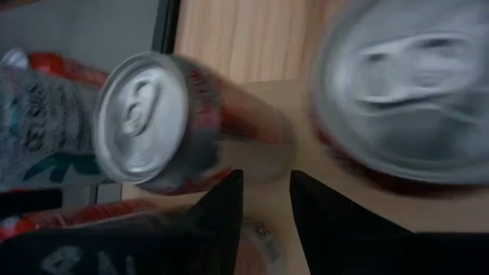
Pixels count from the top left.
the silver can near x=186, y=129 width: 5.4 centimeters
